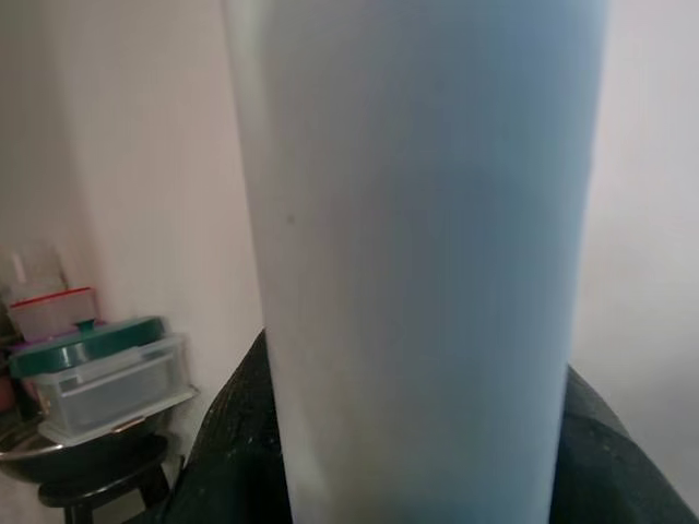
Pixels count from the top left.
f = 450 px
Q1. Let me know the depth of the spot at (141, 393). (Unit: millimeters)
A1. Around 929 mm.

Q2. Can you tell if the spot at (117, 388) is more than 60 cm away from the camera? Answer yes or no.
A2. Yes.

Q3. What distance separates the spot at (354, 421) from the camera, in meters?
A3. Around 0.062 m.

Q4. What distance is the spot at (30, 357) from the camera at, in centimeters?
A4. Around 84.7 cm.

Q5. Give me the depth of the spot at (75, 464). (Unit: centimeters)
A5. Around 81.8 cm.

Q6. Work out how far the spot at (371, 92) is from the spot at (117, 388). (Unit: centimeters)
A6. Around 100.6 cm.

